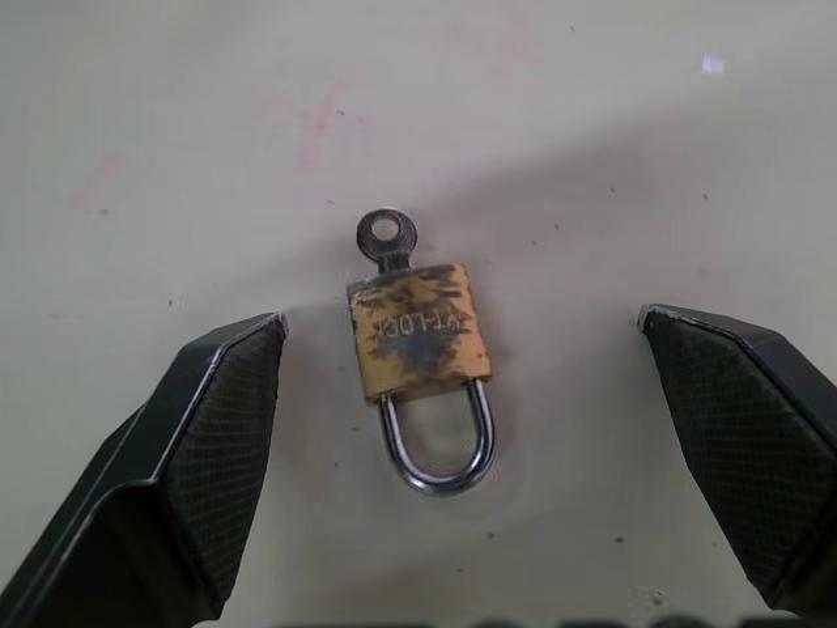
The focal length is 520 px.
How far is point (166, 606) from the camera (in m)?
0.061
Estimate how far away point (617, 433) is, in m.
0.095
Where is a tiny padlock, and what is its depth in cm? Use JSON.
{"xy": [420, 346], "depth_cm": 9.2}
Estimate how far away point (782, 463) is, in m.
0.063
